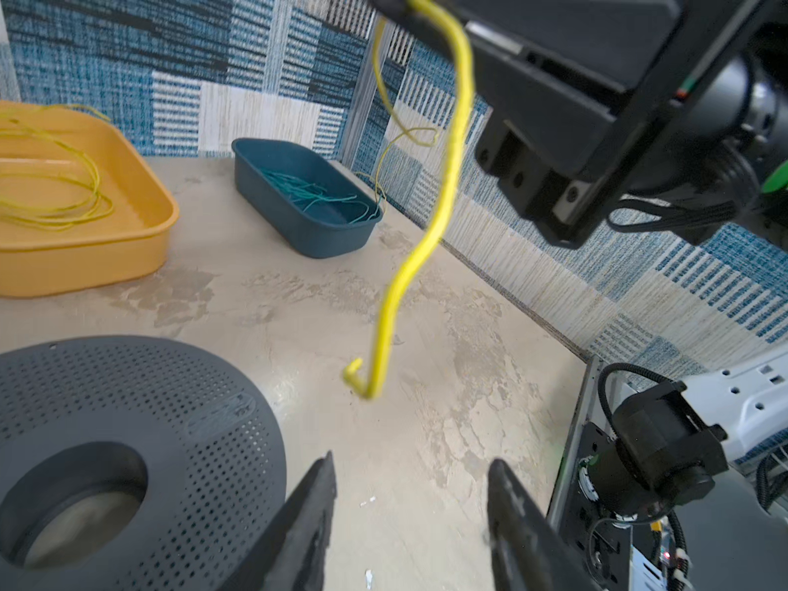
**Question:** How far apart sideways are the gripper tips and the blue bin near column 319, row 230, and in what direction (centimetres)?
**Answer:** The off-center distance of the blue bin near column 319, row 230 from the gripper centerline is 12.3 centimetres left.

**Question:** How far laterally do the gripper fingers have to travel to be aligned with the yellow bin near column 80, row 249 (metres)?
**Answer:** The lateral offset of the yellow bin near column 80, row 249 from the gripper fingertips is 0.278 metres left.

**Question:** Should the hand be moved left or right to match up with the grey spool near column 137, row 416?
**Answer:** Aligning the TCP with the grey spool near column 137, row 416 requires a shift to the left.

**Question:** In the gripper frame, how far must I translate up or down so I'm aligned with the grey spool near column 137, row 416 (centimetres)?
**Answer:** For the arm to point straight at the grey spool near column 137, row 416, its up/down shift in the end effector's frame is 6.9 centimetres down.

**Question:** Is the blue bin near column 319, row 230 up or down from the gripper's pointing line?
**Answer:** To aim directly at the blue bin near column 319, row 230, the end effector must shift, in its own frame, down.

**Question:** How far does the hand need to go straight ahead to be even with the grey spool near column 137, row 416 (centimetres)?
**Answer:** The grey spool near column 137, row 416 lies ahead of the gripper tips, along the gripper axis, by 8.9 centimetres.

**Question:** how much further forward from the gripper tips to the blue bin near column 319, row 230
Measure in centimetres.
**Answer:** Measured along the approach axis, the fingertips are short of the blue bin near column 319, row 230 by 39.0 centimetres.

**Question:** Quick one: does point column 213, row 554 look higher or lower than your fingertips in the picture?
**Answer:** Point column 213, row 554 is lower in the picture.

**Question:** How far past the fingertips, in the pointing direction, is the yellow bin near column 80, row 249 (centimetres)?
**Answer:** Moving straight along its axis, the tool tip reaches the level of the yellow bin near column 80, row 249 after 21.0 centimetres.

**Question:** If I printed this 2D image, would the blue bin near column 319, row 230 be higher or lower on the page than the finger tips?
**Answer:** The blue bin near column 319, row 230 is higher in the 2D image.

